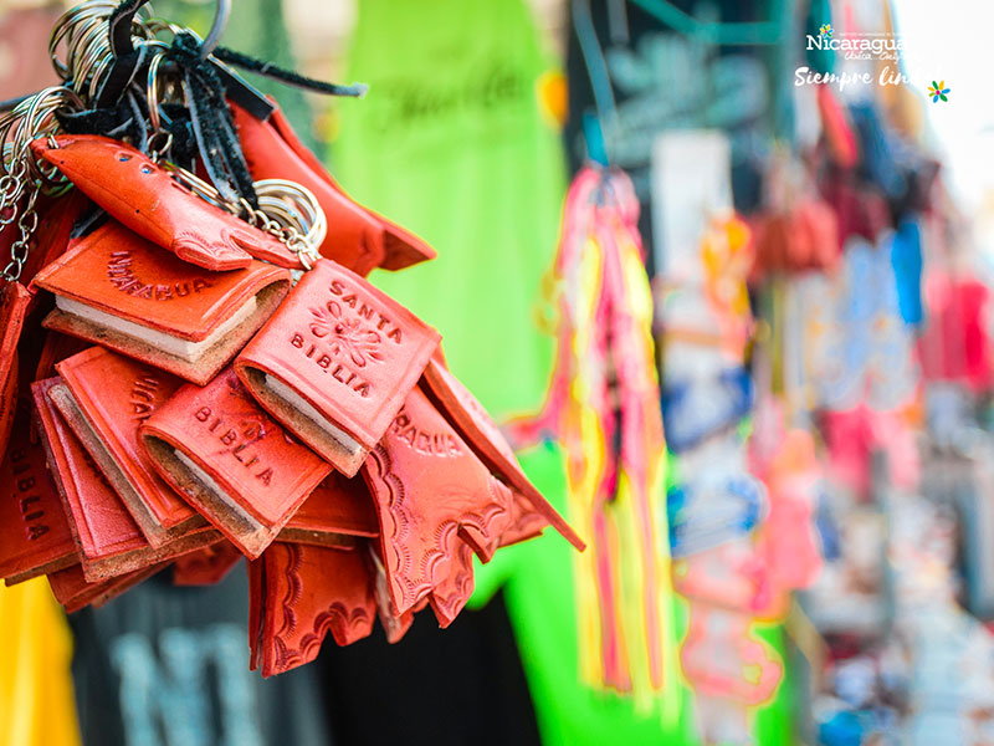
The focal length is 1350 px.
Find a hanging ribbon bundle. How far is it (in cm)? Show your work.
Pixel: (610, 437)
Edge pixels: (592, 168), (640, 705)
Apparent size = sqrt((640 - 592)**2 + (705 - 168)**2) = 539 px
True size ~ 29.3 cm
Depth = focal length * true size / apparent size = 1350 * 29.3 / 539 = 73.4 cm
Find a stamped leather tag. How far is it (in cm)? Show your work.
Pixel: (160, 204)
Edge pixels: (39, 139), (300, 266)
Apparent size = sqrt((300 - 39)**2 + (266 - 139)**2) = 290 px
True size ~ 5.9 cm
Depth = focal length * true size / apparent size = 1350 * 5.9 / 290 = 27.5 cm
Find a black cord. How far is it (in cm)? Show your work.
Pixel: (287, 75)
Edge pixels: (214, 54), (364, 95)
Apparent size = sqrt((364 - 214)**2 + (95 - 54)**2) = 156 px
True size ~ 3.8 cm
Depth = focal length * true size / apparent size = 1350 * 3.8 / 156 = 32.9 cm
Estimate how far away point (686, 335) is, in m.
0.77
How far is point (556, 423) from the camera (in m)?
0.72
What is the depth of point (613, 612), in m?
0.74
